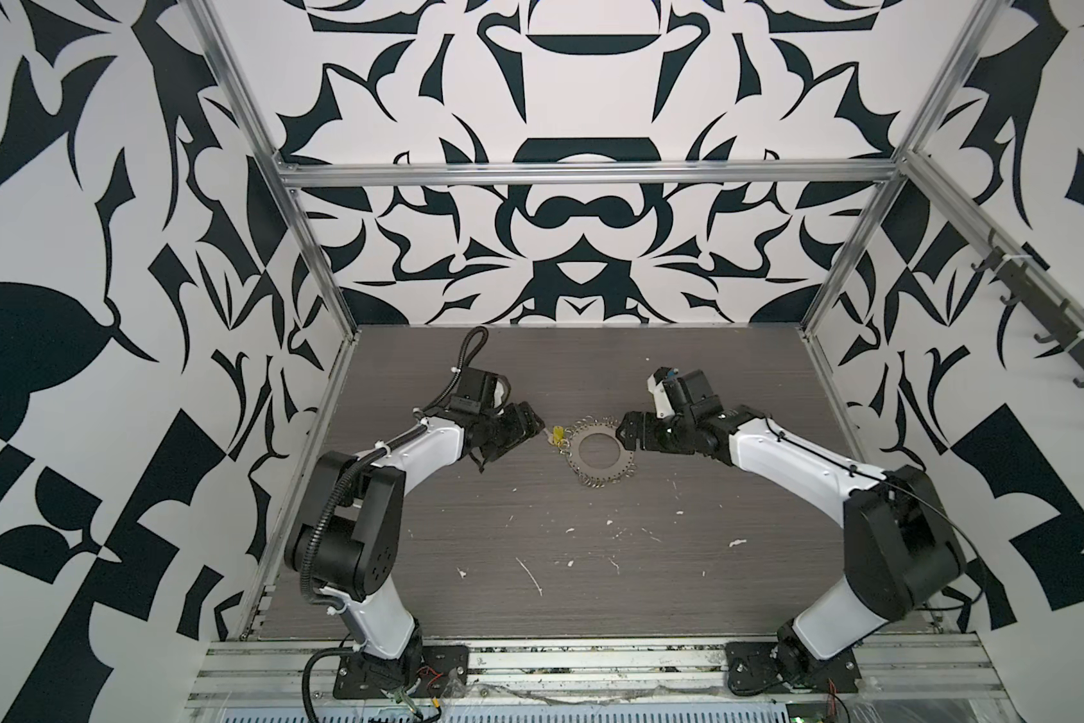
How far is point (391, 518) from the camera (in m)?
0.478
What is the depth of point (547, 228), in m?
1.057
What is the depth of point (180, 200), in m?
0.717
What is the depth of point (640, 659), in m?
0.767
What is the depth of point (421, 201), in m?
1.008
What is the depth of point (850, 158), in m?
0.942
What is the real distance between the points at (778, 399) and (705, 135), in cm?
59.1
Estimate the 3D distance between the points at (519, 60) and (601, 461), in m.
0.734
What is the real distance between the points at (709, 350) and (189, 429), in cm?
109.7
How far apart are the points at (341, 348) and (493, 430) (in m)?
0.653
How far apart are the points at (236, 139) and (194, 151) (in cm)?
13.9
